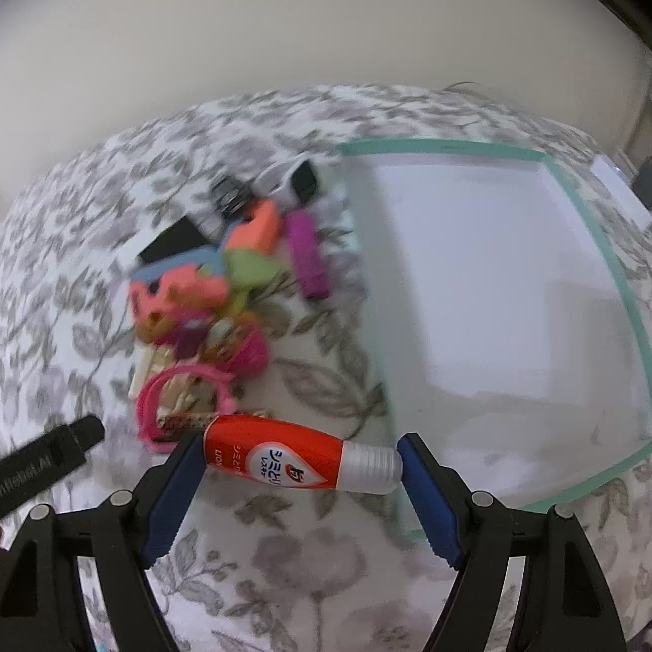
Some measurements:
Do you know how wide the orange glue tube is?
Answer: approximately 22 millimetres
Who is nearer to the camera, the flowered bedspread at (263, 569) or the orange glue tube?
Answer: the orange glue tube
